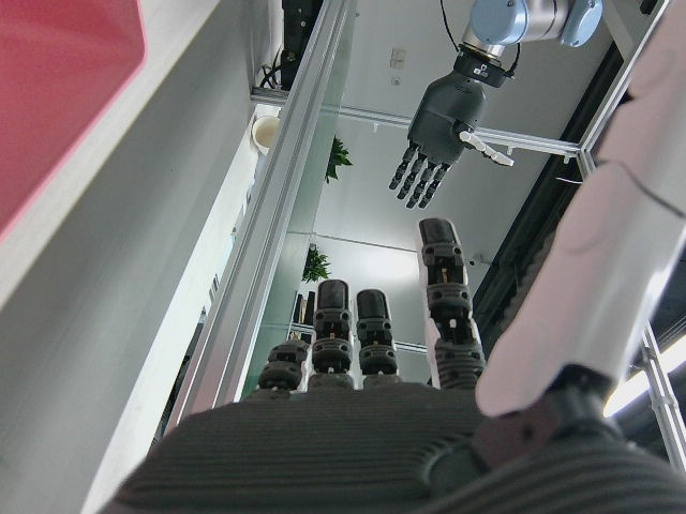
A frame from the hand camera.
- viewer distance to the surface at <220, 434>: 0.081 m
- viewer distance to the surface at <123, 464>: 0.692 m
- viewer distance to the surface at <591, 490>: 0.058 m
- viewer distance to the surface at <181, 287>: 0.821 m
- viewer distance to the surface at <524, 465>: 0.062 m
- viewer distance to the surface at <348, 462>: 0.074 m
